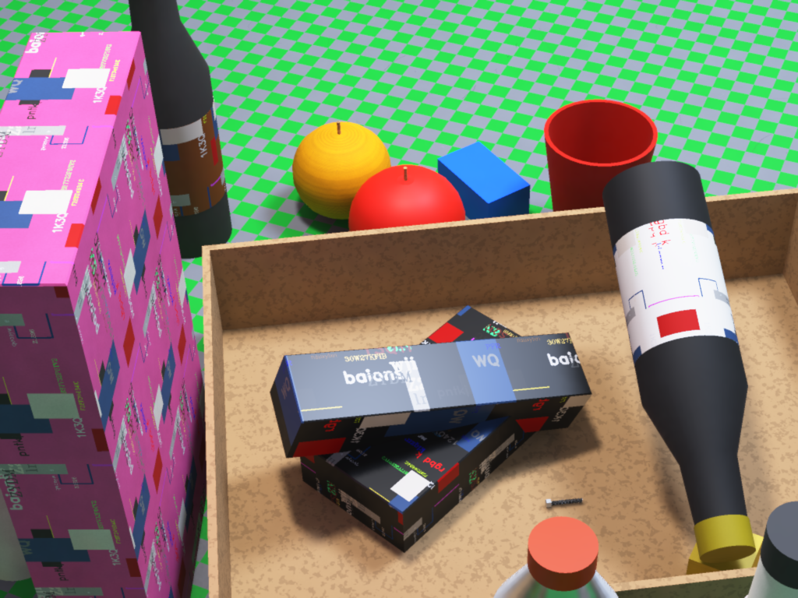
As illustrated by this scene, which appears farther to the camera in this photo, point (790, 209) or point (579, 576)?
point (790, 209)

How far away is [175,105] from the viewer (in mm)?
935

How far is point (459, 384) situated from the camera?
2.721ft

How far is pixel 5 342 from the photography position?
57.4 cm

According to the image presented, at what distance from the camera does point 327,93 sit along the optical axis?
1.173m

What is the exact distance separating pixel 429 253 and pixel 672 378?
8.64 inches

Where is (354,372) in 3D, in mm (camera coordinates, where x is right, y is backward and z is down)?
(-25, -814, 42)

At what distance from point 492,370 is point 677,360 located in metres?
0.116

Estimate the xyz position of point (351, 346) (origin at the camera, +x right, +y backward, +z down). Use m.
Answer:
(-0.032, -0.948, 0.032)

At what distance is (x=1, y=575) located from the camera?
81.5cm

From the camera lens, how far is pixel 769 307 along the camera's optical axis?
3.161ft

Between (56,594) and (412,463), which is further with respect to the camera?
(412,463)

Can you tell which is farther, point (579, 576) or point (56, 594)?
point (56, 594)

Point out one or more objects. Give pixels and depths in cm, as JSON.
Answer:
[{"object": "cup", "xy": [596, 143], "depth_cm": 101.8}, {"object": "block", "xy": [485, 183], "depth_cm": 102.9}]

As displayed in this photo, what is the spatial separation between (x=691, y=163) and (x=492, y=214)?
177mm

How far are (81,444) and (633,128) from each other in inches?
20.48

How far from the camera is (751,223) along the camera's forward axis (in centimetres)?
95.4

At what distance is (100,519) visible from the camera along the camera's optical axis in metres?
0.650
